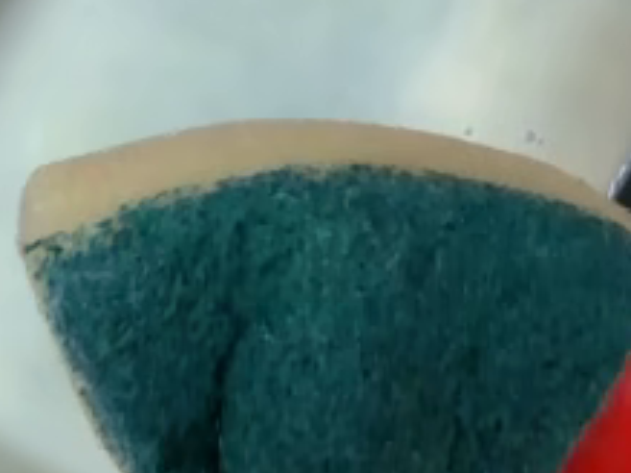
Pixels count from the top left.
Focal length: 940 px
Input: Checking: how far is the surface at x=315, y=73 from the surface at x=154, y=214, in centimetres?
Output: Roughly 17.6 centimetres.
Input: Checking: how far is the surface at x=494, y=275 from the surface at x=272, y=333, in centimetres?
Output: Roughly 2.0 centimetres.
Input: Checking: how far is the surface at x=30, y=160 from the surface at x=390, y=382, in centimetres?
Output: Roughly 18.0 centimetres.
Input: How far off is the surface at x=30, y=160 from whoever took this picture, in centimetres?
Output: It's about 23.7 centimetres away.
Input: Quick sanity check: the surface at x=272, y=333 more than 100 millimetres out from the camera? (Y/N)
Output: N.
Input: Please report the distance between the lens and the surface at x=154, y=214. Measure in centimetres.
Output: It's roughly 7.4 centimetres from the lens.
